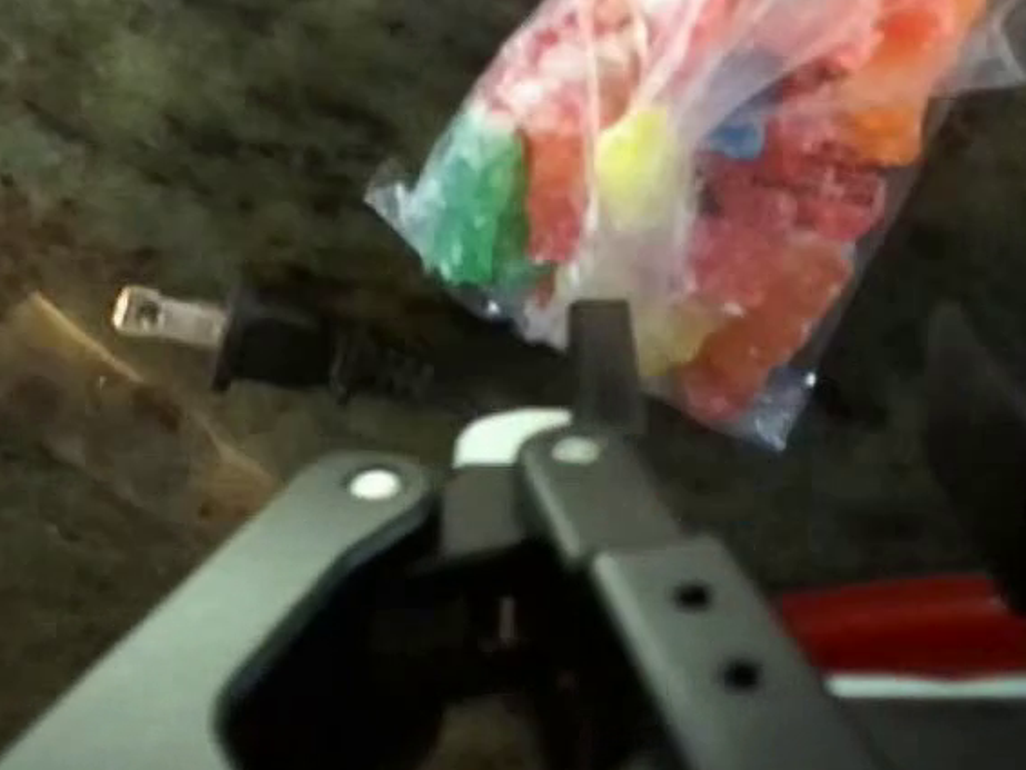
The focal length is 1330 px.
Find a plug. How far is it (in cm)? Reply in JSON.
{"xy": [275, 342], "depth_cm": 21.8}
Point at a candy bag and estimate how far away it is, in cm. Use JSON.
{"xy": [678, 151], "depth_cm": 19.7}
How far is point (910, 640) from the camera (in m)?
0.243
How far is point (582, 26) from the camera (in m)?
0.201
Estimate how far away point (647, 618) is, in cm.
9.3
